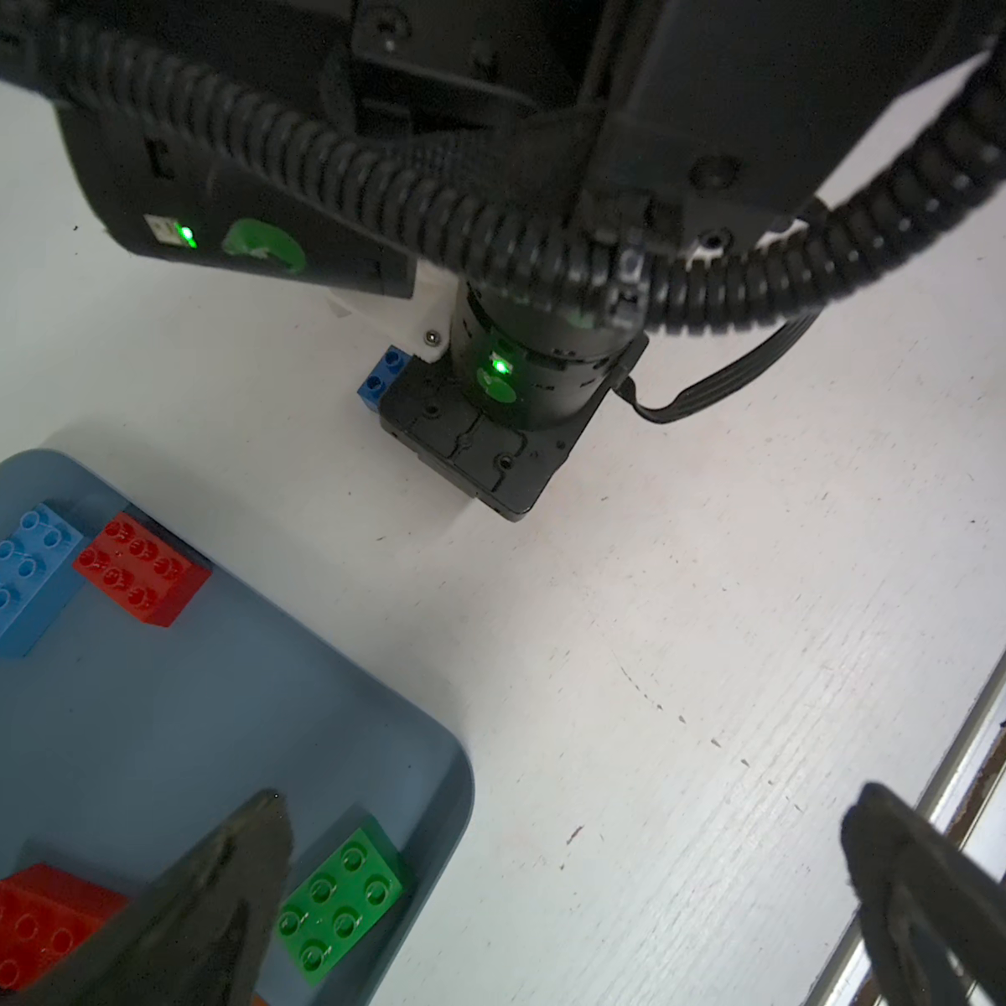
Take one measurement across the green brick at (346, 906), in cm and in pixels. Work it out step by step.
Actual size: about 3.3 cm
Edge pixels: (311, 874), (371, 928)
Apparent size = sqrt((371 - 311)^2 + (928 - 874)^2) = 81 px
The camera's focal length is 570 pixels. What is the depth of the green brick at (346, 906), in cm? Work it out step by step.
Depth = focal length * actual size / apparent size = 570 * 3.3 / 81 = 23.2 cm
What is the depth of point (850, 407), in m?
0.324
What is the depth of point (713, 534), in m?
0.303
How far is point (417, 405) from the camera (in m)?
0.205
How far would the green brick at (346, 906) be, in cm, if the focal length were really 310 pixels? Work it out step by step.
Depth = focal length * actual size / apparent size = 310 * 3.3 / 81 = 12.6 cm
